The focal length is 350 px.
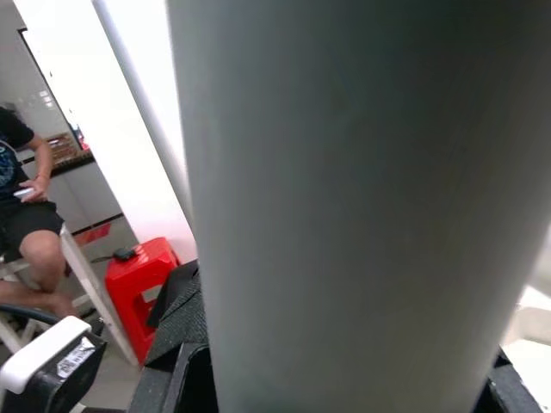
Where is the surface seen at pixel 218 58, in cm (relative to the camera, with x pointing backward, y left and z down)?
(-4.2, 0.7, -1.8)

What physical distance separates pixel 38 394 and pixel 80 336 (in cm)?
2.7

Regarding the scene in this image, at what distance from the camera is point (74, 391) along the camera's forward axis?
167mm

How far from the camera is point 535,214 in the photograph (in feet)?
0.151

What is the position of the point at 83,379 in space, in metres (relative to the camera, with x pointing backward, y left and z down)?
(-0.170, 0.095, 0.086)

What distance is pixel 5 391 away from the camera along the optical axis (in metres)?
0.151

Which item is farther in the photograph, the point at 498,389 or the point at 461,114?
the point at 498,389

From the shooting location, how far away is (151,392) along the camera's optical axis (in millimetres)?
58

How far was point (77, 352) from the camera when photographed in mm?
165

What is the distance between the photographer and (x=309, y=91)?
39mm

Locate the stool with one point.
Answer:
(142,275)

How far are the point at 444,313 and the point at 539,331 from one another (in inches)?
12.00

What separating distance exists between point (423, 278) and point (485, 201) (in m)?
0.013

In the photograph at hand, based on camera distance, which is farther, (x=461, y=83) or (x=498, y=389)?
(x=498, y=389)

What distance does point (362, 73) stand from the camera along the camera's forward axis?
0.038 metres

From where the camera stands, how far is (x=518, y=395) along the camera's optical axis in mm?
61
